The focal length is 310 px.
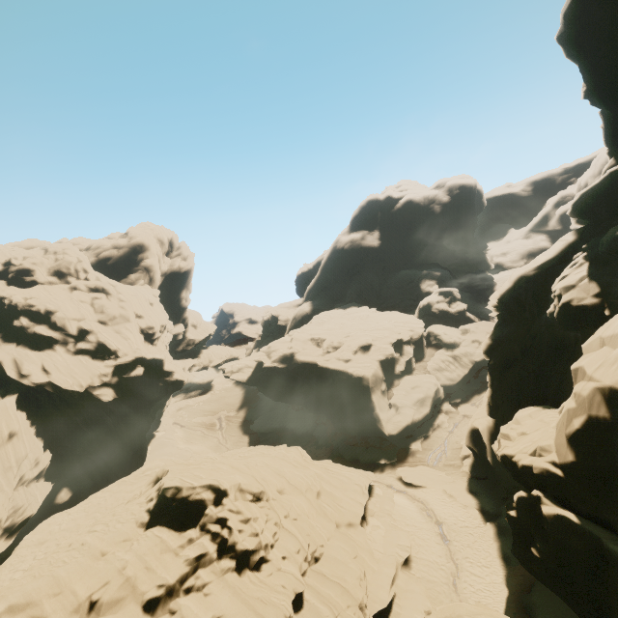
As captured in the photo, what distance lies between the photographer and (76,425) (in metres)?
41.9

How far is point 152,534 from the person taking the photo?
609 inches

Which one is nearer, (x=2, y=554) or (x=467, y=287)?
(x=2, y=554)

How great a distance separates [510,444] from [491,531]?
12870mm

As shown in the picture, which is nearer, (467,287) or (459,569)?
(459,569)

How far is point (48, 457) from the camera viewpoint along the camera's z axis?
37.6 metres

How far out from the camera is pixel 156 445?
5962cm

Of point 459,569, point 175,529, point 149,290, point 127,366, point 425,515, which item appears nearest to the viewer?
point 175,529

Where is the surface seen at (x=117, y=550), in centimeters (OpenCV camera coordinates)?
(-908, 1146, 1464)

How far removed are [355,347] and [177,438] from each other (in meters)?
45.0

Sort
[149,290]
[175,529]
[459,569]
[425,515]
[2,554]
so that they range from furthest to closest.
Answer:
[149,290]
[2,554]
[425,515]
[459,569]
[175,529]

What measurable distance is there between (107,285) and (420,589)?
2413 inches

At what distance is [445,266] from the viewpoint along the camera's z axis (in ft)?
249

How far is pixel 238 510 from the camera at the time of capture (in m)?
17.2

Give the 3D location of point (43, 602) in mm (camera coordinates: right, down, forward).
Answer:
(-10589, 11707, 12344)

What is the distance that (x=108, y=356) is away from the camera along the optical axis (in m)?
47.2

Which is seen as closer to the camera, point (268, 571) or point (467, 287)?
point (268, 571)

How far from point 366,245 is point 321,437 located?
49735 mm

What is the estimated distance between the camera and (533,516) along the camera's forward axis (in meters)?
14.6

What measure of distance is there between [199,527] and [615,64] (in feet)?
110

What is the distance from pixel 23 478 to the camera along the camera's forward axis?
113 ft

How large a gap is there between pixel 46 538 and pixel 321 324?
4551cm

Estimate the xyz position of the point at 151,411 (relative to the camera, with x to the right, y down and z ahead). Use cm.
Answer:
(-2609, 1699, 5106)
